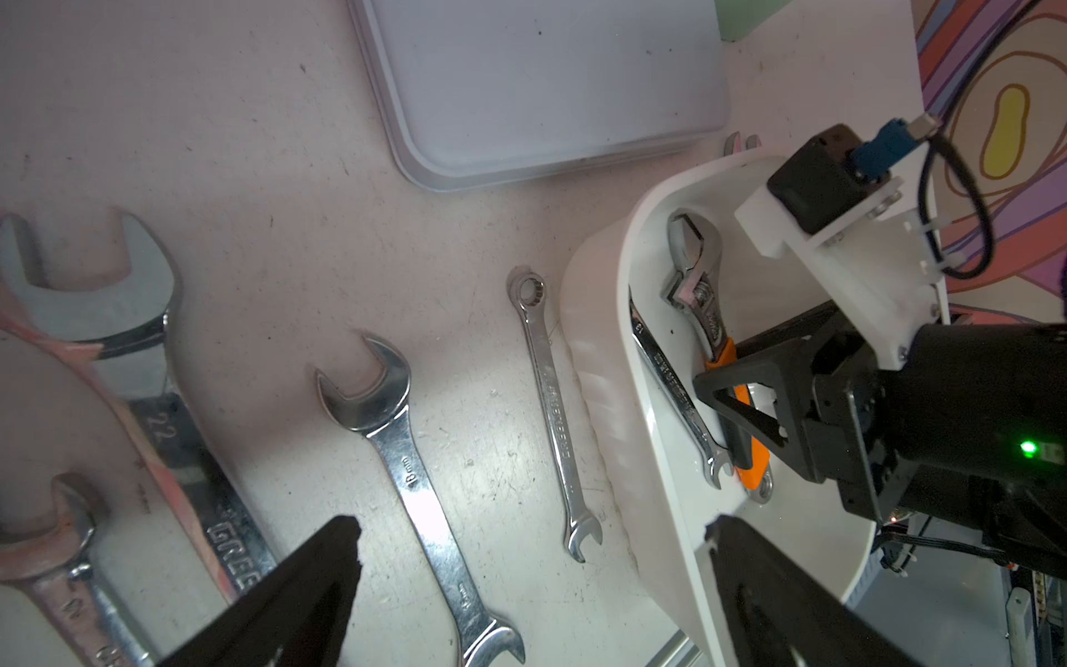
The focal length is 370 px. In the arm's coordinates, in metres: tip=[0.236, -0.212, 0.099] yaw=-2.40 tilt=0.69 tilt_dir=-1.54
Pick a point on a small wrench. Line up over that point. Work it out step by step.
Small wrench: pixel (583, 524)
Going straight down, the gripper lands at: (444, 452)
Error right in the image ≈ 0.077 m
Error up in the image ≈ -0.046 m
Image right, in the arm's axes = (cos(yaw), sin(yaw)) = (cos(-2.40), sin(-2.40)) = (-0.737, -0.675)
Image up, in the arm's axes = (-sin(yaw), cos(yaw)) = (0.675, -0.737)
Move = error right × image right + error up × image up = 0.077 × (-0.737, -0.675) + (-0.046) × (0.675, -0.737) = (-0.088, -0.018) m
New position = tip + move = (0.236, -0.212) + (-0.088, -0.018) = (0.148, -0.230) m
Distance to move = √((-0.088)² + (-0.018)²) = 0.090 m
Lined up before the move (within 0.02 m)? 0.090 ≥ 0.02, so no
